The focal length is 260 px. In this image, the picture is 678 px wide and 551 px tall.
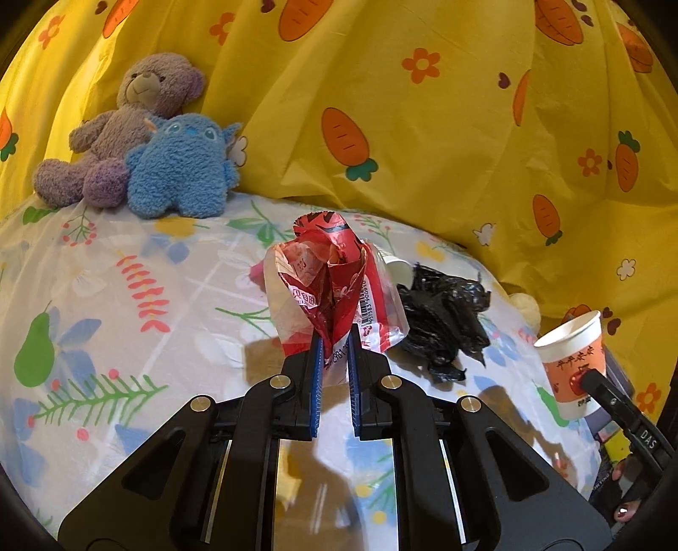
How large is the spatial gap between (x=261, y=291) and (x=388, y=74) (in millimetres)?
450

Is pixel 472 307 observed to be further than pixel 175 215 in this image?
No

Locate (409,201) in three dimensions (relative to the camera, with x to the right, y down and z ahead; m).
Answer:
(0.151, -0.138, 0.496)

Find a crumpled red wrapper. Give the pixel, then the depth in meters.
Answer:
[335,279], 0.126 meters

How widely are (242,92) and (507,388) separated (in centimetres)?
61.8

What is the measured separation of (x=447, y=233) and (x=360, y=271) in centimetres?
45.5

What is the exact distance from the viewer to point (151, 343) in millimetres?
167

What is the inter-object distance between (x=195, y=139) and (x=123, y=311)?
11.05 inches

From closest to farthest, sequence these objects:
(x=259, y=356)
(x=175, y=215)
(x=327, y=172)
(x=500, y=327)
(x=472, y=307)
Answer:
(x=259, y=356)
(x=472, y=307)
(x=175, y=215)
(x=500, y=327)
(x=327, y=172)

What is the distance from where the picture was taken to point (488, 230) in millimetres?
469

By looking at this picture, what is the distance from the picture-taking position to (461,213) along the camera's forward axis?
18.28 inches

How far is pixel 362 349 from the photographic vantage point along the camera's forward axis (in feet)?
0.32

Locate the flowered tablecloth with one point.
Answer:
[127,296]

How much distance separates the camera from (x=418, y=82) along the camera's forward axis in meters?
0.38

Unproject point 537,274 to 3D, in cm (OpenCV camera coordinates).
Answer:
(59.3, 1.2, 58.8)

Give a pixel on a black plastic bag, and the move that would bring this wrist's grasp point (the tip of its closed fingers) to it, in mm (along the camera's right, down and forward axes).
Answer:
(445,317), offset (104, 10, 94)

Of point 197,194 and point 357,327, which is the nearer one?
point 357,327

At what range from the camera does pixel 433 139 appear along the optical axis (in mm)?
408

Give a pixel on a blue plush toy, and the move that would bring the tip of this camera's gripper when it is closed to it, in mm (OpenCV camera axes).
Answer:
[187, 169], offset (-217, -182, 181)

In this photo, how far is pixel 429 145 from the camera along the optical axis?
0.42 meters

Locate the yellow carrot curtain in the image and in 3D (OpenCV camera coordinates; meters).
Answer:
[424, 126], at (0.165, -0.265, 0.406)

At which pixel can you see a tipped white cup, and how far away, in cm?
[396,266], 28.1 cm

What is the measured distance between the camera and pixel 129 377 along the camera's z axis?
13.4 centimetres
